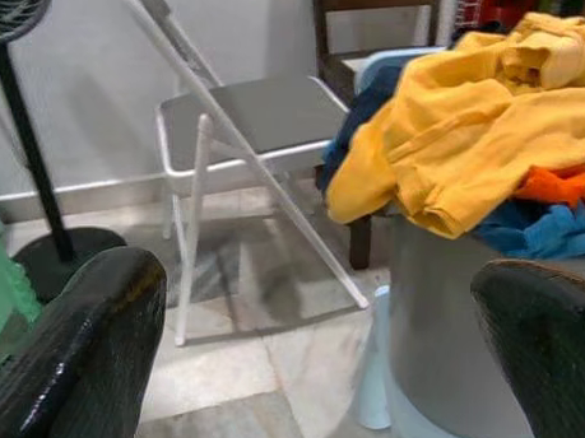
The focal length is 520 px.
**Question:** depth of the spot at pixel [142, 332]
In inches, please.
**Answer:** Roughly 3.4 in.

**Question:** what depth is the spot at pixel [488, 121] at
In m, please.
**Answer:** The depth is 0.405 m.

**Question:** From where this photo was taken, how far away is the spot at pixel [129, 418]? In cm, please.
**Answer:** About 8.2 cm.

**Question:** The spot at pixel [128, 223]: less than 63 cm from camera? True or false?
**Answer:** False

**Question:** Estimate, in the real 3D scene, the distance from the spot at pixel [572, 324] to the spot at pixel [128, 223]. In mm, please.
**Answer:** Straight line: 1490 mm.

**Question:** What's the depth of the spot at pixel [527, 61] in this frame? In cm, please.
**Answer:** 44.6 cm or so.

